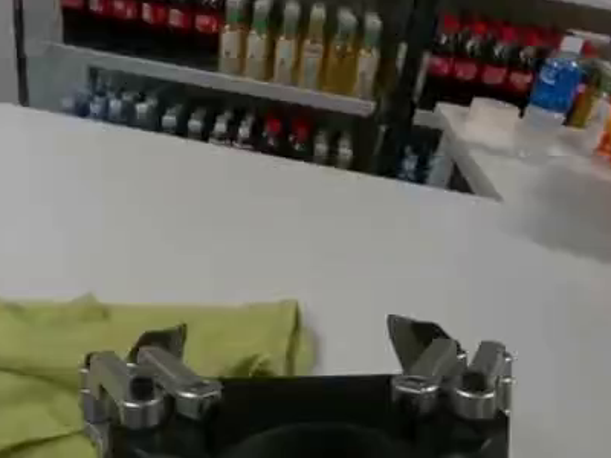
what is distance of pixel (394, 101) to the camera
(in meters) About 1.229 m.
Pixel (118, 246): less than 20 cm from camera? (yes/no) no
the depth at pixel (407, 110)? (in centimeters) Looks like 124.9 cm.
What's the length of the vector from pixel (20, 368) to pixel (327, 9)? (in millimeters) Just about 1245 mm.
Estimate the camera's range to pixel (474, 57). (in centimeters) Depth: 130.3 cm.
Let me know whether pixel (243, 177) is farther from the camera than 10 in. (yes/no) yes
